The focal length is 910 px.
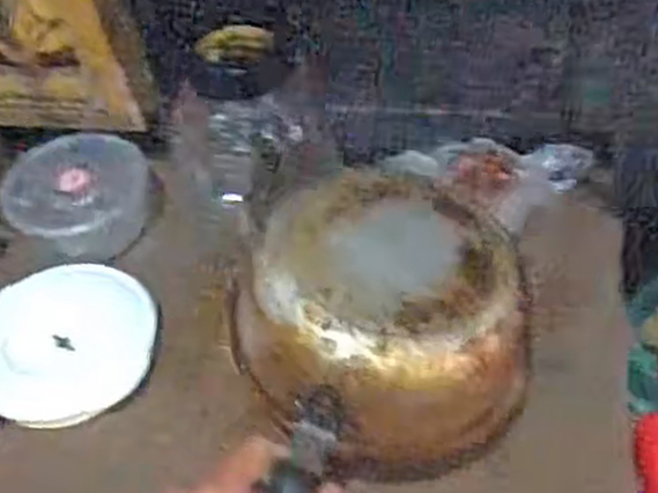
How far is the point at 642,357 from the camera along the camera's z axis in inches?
32.44

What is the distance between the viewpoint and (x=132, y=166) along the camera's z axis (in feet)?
2.442

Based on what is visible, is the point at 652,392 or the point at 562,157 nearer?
the point at 562,157

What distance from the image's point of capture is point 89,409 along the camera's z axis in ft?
2.089

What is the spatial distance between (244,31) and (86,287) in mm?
226

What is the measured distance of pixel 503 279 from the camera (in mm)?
522

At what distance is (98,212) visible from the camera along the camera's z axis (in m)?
0.741

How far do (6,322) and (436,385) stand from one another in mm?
355

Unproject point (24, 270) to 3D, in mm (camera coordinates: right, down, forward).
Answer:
(-243, 19, 735)

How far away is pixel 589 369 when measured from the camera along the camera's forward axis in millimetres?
672

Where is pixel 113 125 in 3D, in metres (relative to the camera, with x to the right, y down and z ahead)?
(-0.174, -0.098, 0.742)

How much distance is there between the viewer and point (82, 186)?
0.742 meters

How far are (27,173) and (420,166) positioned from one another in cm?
31.8

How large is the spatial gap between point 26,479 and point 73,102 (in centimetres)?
29.8

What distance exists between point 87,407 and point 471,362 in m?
0.290

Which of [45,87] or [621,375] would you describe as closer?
[621,375]

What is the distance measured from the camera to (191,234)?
71.7 centimetres

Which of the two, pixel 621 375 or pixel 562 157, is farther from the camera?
pixel 562 157

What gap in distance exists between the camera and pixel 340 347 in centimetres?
48.7

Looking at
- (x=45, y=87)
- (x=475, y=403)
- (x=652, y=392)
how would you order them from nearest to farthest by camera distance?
(x=475, y=403) → (x=45, y=87) → (x=652, y=392)

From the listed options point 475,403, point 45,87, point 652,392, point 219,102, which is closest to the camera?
point 475,403

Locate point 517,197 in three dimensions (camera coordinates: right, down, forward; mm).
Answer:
(152, -40, 728)

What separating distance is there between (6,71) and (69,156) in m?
0.082
